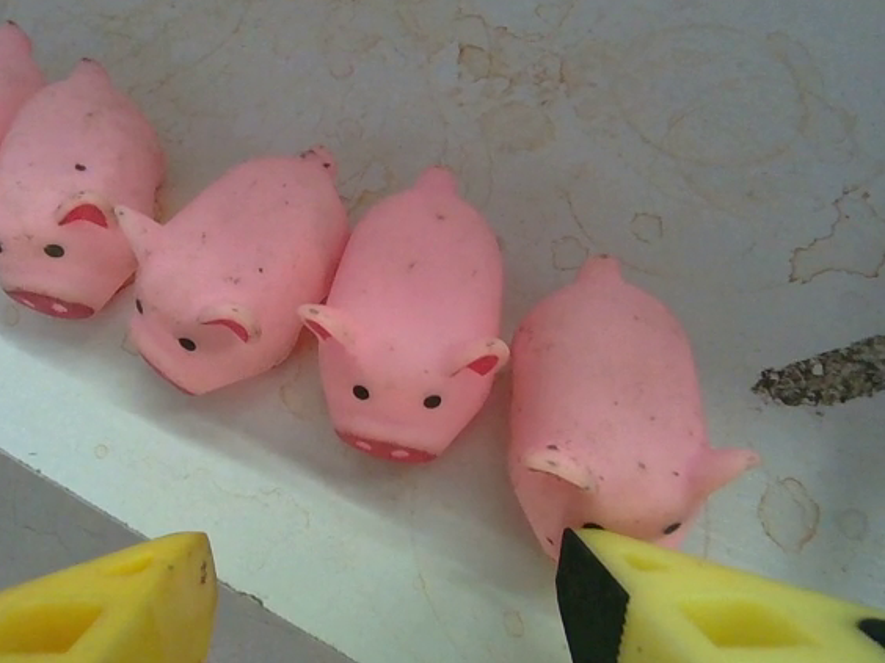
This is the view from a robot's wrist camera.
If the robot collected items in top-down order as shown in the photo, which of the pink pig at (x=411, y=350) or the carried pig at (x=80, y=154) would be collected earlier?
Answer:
the carried pig
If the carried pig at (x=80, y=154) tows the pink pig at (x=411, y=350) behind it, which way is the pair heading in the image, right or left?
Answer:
left
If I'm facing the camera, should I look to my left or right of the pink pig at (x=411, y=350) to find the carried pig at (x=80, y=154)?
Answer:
right
